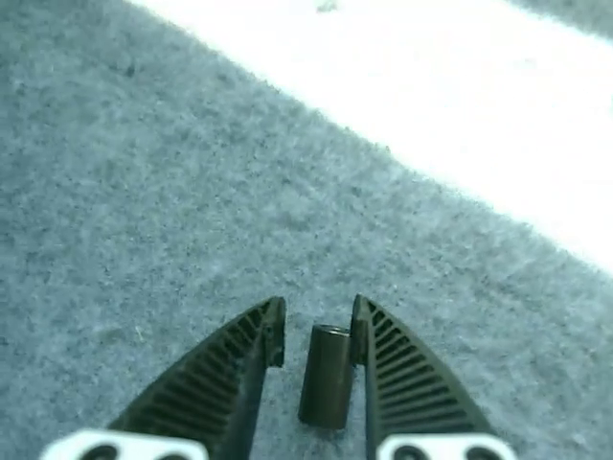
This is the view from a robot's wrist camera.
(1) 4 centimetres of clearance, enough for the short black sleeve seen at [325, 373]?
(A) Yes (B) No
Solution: (A) Yes
